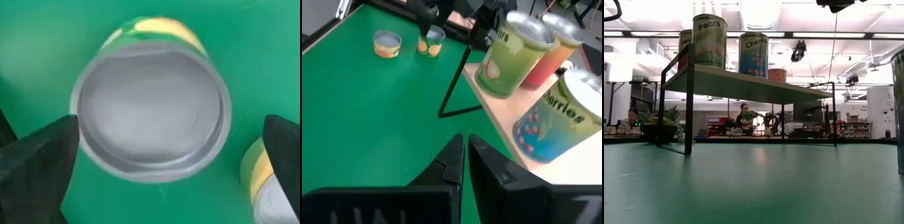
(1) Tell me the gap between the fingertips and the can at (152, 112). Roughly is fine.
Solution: 17 mm
